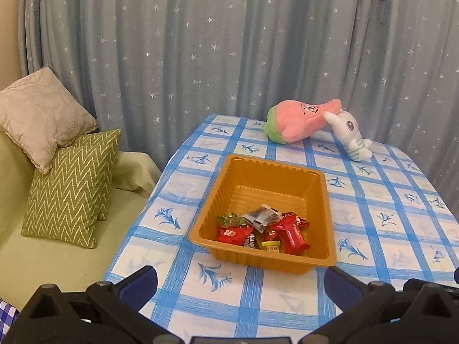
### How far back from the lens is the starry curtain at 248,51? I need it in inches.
32 in from the camera.

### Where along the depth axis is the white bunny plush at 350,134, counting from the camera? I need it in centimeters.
67 cm or so.

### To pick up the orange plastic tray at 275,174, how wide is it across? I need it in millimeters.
Maybe 211 mm.

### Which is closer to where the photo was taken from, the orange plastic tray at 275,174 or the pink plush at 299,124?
The orange plastic tray is closer.

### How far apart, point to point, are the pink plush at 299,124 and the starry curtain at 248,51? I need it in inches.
Looks like 15 in.

